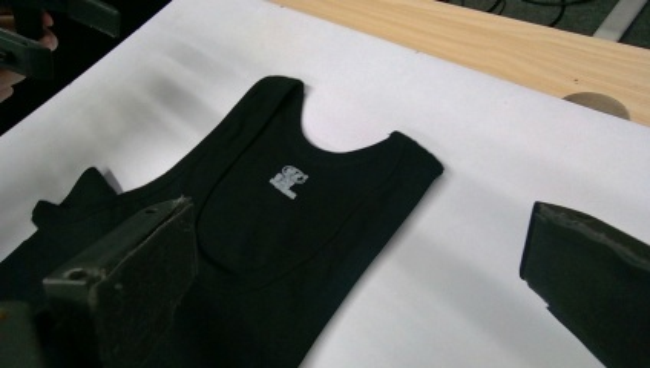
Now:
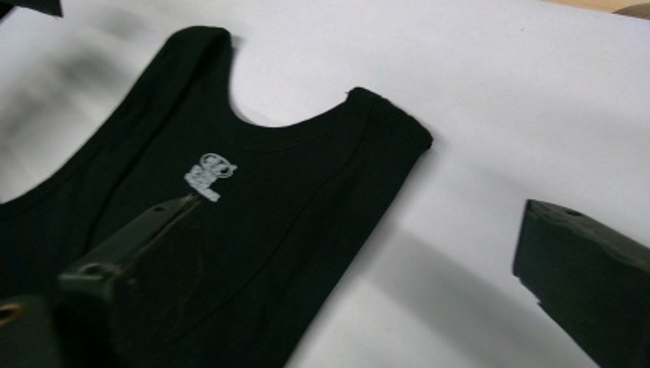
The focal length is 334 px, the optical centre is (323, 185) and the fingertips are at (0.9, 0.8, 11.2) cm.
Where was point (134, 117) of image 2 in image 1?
[229, 136]
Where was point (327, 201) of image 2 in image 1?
[372, 203]
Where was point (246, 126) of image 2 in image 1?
[315, 149]
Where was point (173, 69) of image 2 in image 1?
[261, 105]
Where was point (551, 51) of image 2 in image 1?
[523, 119]
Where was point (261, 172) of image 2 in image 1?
[326, 181]
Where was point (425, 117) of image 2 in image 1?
[440, 154]
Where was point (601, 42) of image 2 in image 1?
[554, 116]
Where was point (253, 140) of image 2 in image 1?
[320, 159]
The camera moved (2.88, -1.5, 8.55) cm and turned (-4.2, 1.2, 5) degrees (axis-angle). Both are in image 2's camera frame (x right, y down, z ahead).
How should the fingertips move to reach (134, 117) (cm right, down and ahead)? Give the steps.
Same point in image 1: (229, 136)
Lens distortion: small
Without the rotation = (229, 136) rotated by (4.2, -1.2, -5) degrees = (215, 119)
Parallax in x = 215 - 134 = 81 px
Pixels from centre = 215 - 323 = -108 px
Depth = (focal length × move right - pixels from centre × move ahead) / parallax = (334 × 2.88 - (-108) × 8.55) / 81 = (961.92 - (-923.4)) / 81 = 1885.32 / 81 = 23.3 cm
Right of the camera ≈ -13.4 cm
Down from the camera ≈ -4.8 cm
From the fingertips = (right, down, depth) - fingertips = (-13.4, -4.8, 23.3) - (0.9, 0.8, 11.2) = (-14.3, -5.6, 12.1) cm
Between the fingers? no
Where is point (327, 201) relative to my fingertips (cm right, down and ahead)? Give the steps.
Same point in image 1: (372, 203)
Lens distortion: small
Without the rotation = (372, 203) rotated by (4.2, -1.2, -5) degrees = (365, 174)
Parallax in x = 365 - 327 = 38 px
Pixels from centre = 365 - 323 = 42 px
Depth = (focal length × move right - pixels from centre × move ahead) / parallax = (334 × 2.88 - 42 × 8.55) / 38 = (961.92 - 359.1) / 38 = 602.82 / 38 = 15.9 cm
Right of the camera = (x - centre x) × depth / focal length = (327 - 323) × 15.9 / 334 = 0.2 cm
Down from the camera = (y - centre y) × depth / focal length = (201 - 185) × 15.9 / 334 = 0.8 cm
From the fingertips = (right, down, depth) - fingertips = (0.2, 0.8, 15.9) - (0.9, 0.8, 11.2) = (-0.7, 0.0, 4.7) cm
Between the fingers? no
